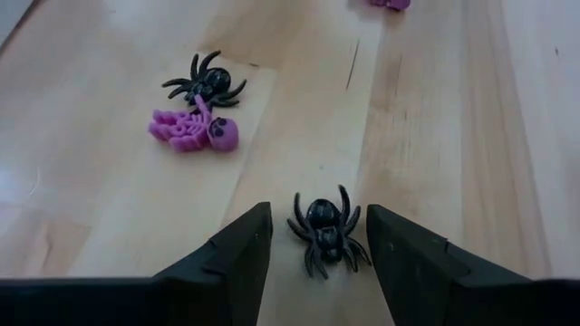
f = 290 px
After rotating the frame by 180°, which direction from the purple toy near (192, 132), right or left, would you look to find the tiny black toy spider near (324, 229)?
Answer:
Left
If I tell you to grab whichever is farther left in the image, which do you take, the tiny black toy spider near (324, 229) or the purple toy near (192, 132)?
Answer:
The purple toy
